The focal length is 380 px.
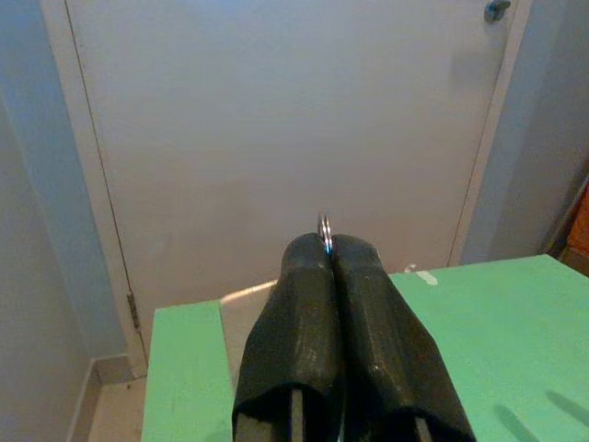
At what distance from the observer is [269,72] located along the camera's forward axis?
0.717 m

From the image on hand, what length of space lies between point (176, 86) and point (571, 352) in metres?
0.706

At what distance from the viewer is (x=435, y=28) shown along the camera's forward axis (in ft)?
2.502

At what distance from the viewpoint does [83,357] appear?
2.853ft

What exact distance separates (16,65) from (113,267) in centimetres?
41.6

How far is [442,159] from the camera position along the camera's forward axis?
35.70 inches

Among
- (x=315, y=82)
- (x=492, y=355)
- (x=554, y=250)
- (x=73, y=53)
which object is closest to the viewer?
(x=492, y=355)

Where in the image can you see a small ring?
[324,227]

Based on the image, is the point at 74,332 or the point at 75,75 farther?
the point at 74,332

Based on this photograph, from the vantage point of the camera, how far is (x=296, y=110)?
76.6 centimetres

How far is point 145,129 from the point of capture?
71.4 cm

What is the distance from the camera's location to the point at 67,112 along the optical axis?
670 millimetres

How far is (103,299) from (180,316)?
53.3cm

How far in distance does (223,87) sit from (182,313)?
452 mm

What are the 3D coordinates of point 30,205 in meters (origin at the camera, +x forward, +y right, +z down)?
(0.703, -0.502, -0.026)

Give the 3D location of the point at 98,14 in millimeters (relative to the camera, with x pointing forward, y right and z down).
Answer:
(612, -325, -334)

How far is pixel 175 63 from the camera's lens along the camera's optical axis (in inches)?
26.42
